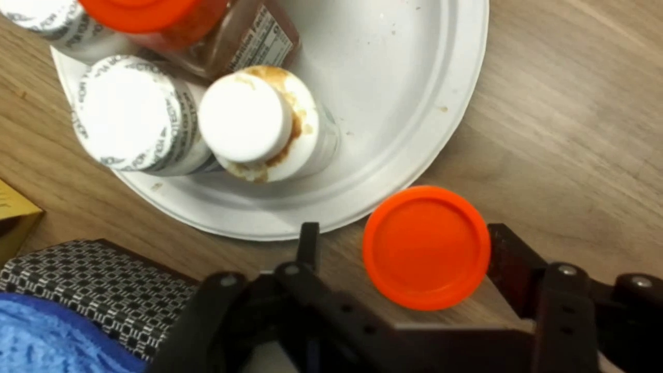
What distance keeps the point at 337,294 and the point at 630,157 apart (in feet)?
0.599

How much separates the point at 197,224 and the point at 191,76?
92 mm

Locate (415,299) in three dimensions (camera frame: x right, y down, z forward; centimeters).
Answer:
(3.3, 4.5, 15.5)

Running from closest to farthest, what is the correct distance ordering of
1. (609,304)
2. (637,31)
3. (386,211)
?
(609,304)
(386,211)
(637,31)

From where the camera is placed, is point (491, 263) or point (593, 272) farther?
point (593, 272)

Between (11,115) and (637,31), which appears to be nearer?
(637,31)

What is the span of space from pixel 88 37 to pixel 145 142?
47 millimetres

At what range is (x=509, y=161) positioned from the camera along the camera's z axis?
0.200 m

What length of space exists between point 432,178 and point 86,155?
0.201 meters

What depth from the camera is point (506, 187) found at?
20.2 cm

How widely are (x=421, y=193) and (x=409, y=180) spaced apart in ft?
0.135

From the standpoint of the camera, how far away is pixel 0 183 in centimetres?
22.5

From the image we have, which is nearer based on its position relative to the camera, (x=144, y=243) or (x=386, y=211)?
(x=386, y=211)

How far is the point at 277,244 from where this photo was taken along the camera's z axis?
218mm

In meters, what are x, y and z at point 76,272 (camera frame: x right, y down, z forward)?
(-0.121, 0.039, 0.179)

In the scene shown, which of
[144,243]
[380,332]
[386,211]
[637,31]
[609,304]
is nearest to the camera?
[380,332]

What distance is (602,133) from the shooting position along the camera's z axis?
0.194 m

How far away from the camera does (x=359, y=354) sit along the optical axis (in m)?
0.079

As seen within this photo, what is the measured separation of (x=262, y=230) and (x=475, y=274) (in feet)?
0.352

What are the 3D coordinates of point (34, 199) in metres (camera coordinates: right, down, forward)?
(-0.181, 0.006, 0.230)

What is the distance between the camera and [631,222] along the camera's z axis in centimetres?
19.7

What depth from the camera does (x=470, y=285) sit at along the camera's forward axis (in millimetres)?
152

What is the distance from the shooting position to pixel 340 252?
0.215 meters
